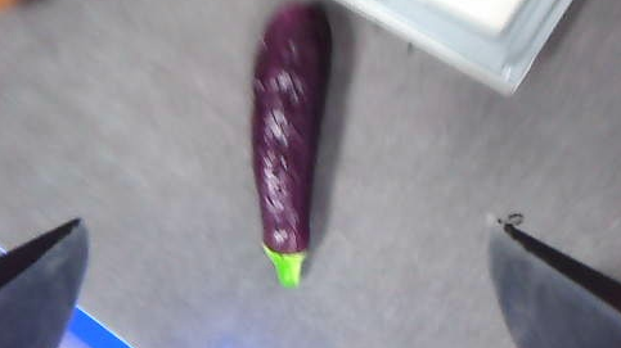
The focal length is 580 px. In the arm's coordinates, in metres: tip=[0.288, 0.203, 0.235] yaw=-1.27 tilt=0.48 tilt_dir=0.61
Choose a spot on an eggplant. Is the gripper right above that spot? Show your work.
Eggplant: at (291, 139)
Where the gripper would land: (347, 195)
Error right in the image ≈ -0.029 m
Error up in the image ≈ 0.032 m
Image right, in the arm's axes = (cos(yaw), sin(yaw)) = (cos(-1.27), sin(-1.27)) = (0.296, -0.955)
Image up, in the arm's axes = (-sin(yaw), cos(yaw)) = (0.955, 0.296)
Move = error right × image right + error up × image up = -0.029 × (0.296, -0.955) + 0.032 × (0.955, 0.296) = (0.022, 0.037) m
New position = tip + move = (0.288, 0.203) + (0.022, 0.037) = (0.310, 0.240) m
Length of the move = √(0.022² + 0.037²) = 0.043 m
Lined up (within 0.02 m)? 0.043 ≥ 0.02, so no
